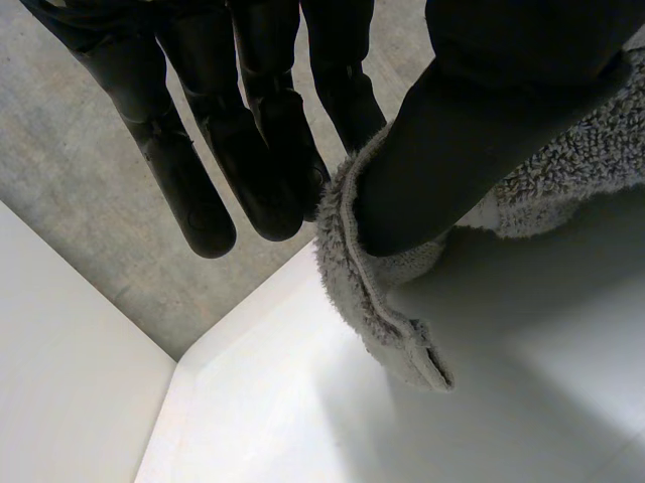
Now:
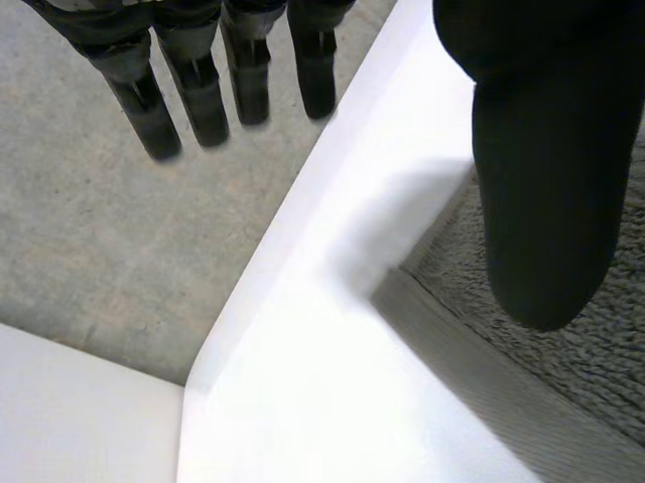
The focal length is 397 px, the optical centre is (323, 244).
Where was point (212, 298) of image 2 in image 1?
[226, 298]
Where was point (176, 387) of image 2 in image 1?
[171, 361]
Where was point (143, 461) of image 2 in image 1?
[134, 402]
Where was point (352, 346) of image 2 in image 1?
[327, 350]
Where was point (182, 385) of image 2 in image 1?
[176, 361]
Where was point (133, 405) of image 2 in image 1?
[137, 359]
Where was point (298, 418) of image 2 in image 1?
[275, 388]
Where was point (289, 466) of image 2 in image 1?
[259, 415]
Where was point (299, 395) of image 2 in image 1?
[280, 375]
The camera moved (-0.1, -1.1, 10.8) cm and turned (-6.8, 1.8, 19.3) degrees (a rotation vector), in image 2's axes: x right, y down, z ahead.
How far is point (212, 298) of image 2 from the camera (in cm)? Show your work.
Match in image 1: (226, 298)
Lens distortion: small
Corrected for the turn = (226, 298) rotated by (6.8, -1.8, -19.3) degrees = (230, 282)
Parallax in x = 230 - 212 = 18 px
Pixels from centre = 230 - 323 = -93 px
Depth = (focal length · move right - pixels from centre · move ahead) / parallax = (397 · (-0.1) - (-93) · 10.8) / 18 = (-39.7 - (-1004.4)) / 18 = 964.7 / 18 = 53.6 cm
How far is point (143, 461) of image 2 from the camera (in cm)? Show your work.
Match in image 1: (134, 402)
Lens distortion: small
Corrected for the turn = (134, 402) rotated by (6.8, -1.8, -19.3) degrees = (181, 405)
Parallax in y = 405 - 461 = -56 px
Pixels from centre = 405 - 244 = 161 px
Depth = (focal length · move down - pixels from centre · move ahead) / parallax = (397 · (-1.1) - 161 · 10.8) / (-56) = (-436.7 - 1738.8) / (-56) = -2175.5 / (-56) = 38.8 cm
